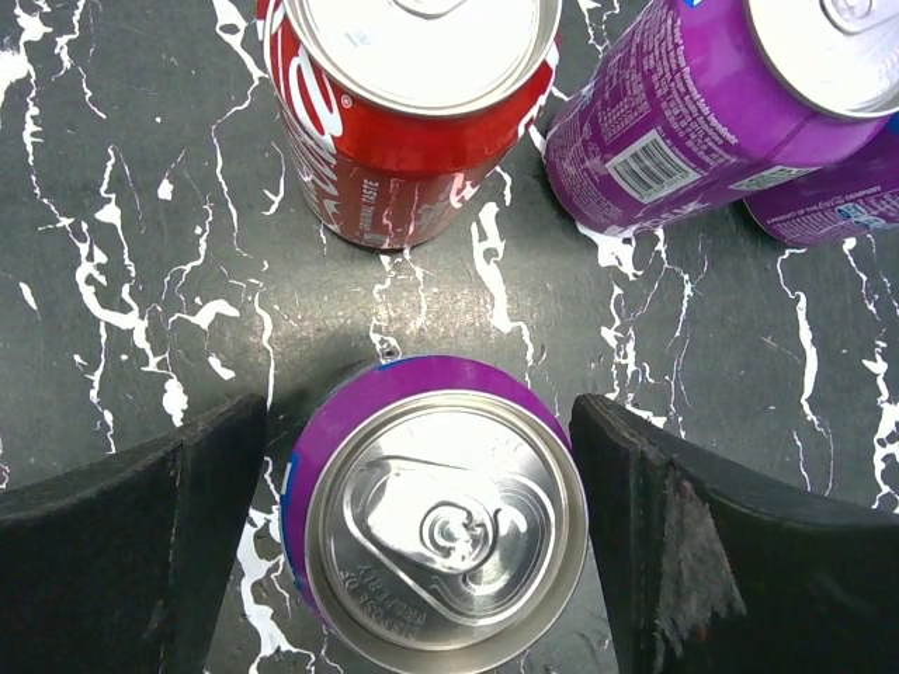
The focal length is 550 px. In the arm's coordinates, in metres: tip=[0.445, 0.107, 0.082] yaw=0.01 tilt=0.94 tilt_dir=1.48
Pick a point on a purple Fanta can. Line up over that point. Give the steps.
Purple Fanta can: at (722, 98)
Where the gripper would land: (420, 404)
Gap right in the image ≈ 0.066 m
Gap up in the image ≈ 0.071 m
Image right, in the arm's axes = (cos(yaw), sin(yaw)) = (cos(0.01), sin(0.01)) = (1.000, 0.010)
Image up, in the arm's axes = (-sin(yaw), cos(yaw)) = (-0.010, 1.000)
Move = gap right × image right + gap up × image up = 0.066 × (1.000, 0.010) + 0.071 × (-0.010, 1.000) = (0.065, 0.072) m
New position = tip + move = (0.445, 0.107) + (0.065, 0.072) = (0.510, 0.179) m
Distance to move = √(0.065² + 0.072²) = 0.097 m
Already lined up (within 0.02 m)? 0.097 ≥ 0.02, so no
